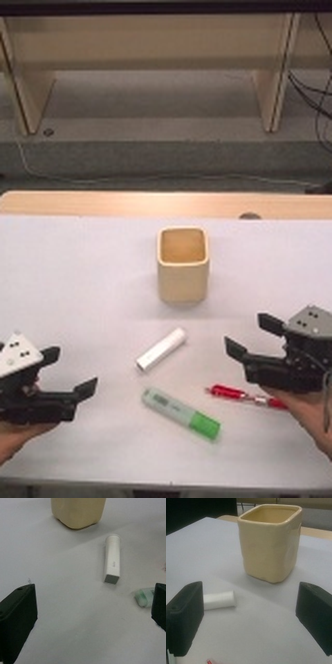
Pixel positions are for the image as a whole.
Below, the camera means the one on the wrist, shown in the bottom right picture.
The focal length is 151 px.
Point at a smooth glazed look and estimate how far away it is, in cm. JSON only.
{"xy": [270, 542], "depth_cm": 21.4}
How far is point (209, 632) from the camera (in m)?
0.216
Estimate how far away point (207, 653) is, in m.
0.194
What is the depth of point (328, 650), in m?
0.073
